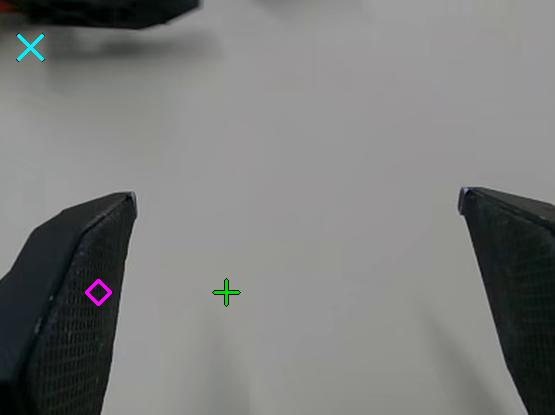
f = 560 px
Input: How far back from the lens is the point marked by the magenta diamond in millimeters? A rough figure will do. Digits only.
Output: 79
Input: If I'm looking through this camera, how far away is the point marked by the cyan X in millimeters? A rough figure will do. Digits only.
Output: 261
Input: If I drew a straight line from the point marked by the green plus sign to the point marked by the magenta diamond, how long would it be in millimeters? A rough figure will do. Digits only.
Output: 111
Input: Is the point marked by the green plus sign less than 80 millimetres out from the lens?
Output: Nope
